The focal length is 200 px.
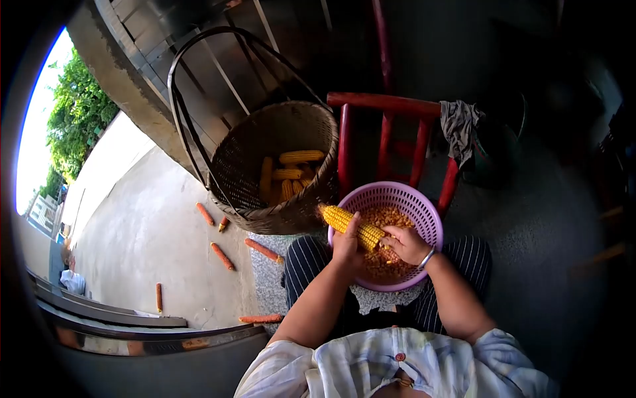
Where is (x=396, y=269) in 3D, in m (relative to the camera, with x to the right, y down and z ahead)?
(0.185, 0.210, 0.513)

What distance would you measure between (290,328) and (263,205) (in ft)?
2.394

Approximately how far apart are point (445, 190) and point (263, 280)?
0.811 m

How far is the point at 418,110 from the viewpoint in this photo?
0.408 m

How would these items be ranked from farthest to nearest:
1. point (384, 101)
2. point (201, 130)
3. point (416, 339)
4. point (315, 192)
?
point (201, 130) → point (315, 192) → point (384, 101) → point (416, 339)

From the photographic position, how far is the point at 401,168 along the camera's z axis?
52.5cm

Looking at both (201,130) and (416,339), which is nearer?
(416,339)

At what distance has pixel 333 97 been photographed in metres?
0.445

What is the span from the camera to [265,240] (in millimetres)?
913

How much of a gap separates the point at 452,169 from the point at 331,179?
33.1 centimetres

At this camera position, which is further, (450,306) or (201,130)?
(201,130)

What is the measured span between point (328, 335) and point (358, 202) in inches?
14.49

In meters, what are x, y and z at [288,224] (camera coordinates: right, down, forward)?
(-0.118, 0.092, 0.585)

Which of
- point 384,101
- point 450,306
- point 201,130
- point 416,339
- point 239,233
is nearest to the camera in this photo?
point 416,339

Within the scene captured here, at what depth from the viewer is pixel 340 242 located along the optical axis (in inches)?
15.90

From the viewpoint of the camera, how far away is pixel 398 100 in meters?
0.415

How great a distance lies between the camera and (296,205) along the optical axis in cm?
53.7

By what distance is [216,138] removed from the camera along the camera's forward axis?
78.8cm

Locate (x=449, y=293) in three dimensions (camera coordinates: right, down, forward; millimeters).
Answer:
(216, 181, 289)

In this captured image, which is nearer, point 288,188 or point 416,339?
point 416,339

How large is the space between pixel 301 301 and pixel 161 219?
139.8 centimetres

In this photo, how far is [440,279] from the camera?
0.313 metres

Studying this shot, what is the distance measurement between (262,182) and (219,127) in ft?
1.074
